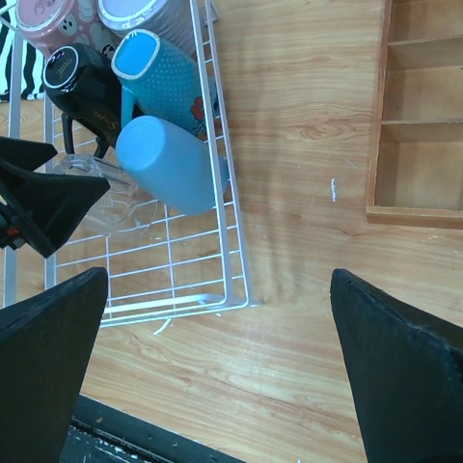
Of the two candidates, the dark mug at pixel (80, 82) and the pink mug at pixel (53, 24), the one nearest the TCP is the dark mug.
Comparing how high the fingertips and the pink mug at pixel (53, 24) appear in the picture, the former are lower.
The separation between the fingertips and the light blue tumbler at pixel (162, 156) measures 19.1 cm.
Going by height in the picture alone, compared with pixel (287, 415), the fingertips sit higher.
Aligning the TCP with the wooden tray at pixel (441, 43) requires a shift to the right.
